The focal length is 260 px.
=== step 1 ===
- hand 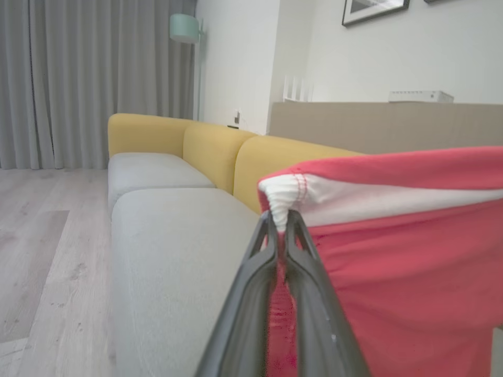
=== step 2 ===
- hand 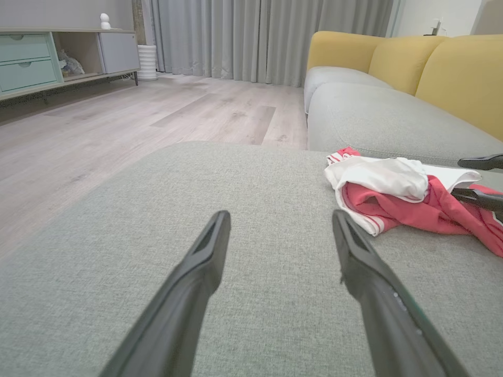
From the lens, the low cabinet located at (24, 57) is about 1.6 m away.
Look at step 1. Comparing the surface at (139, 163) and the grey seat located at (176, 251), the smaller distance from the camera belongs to the grey seat located at (176, 251).
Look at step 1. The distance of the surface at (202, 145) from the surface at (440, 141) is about 1.5 m.
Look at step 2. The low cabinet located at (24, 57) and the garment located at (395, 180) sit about 2.2 m from each other.
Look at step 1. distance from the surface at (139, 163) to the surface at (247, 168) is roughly 0.9 m
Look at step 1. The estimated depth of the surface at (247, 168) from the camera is 1.4 m.
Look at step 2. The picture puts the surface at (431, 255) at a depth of 0.2 m.
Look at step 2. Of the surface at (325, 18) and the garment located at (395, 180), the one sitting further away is the surface at (325, 18).
